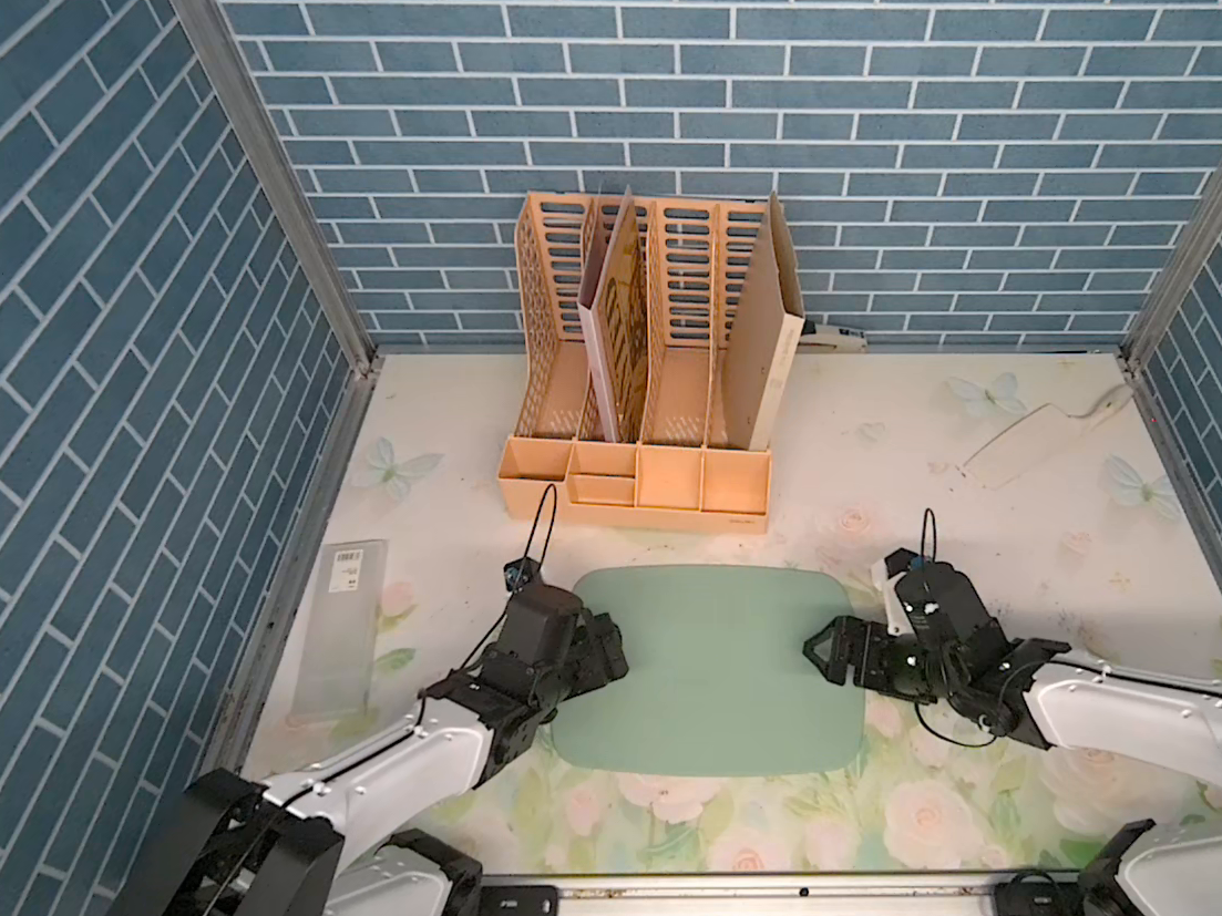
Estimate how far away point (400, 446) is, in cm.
112.2
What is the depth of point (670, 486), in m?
1.05
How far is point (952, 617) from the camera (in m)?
0.70
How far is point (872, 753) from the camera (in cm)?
85.9
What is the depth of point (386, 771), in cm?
52.5
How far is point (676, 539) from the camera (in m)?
1.02
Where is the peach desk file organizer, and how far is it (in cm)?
(648, 368), 106.1 cm
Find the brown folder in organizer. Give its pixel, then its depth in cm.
(616, 361), 95.6 cm
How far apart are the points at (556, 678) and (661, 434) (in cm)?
44.0
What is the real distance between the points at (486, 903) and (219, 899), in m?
0.35
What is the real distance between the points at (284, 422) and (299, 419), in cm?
4.2
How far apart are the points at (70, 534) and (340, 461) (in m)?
0.43
